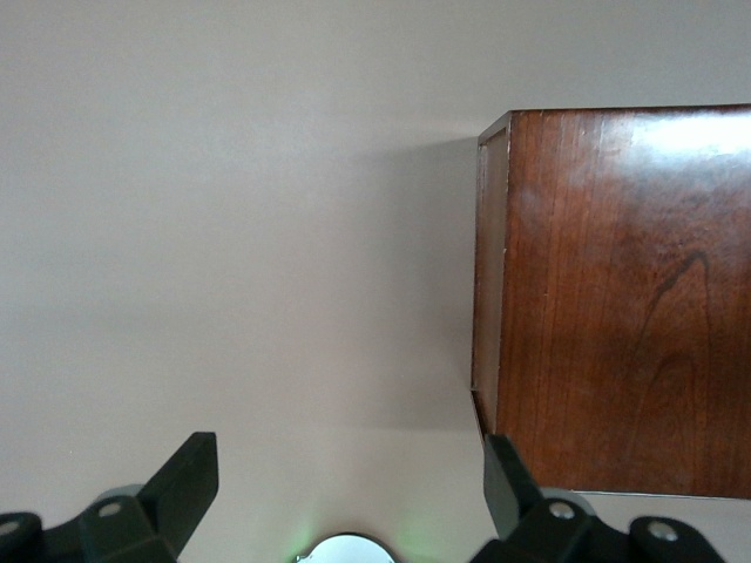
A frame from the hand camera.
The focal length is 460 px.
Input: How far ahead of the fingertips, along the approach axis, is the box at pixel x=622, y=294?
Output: approximately 22.3 cm
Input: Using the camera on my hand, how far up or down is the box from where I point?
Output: 3.6 cm up
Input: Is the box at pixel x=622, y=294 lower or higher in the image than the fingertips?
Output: higher
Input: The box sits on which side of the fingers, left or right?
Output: right
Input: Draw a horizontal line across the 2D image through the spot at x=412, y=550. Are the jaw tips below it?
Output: no
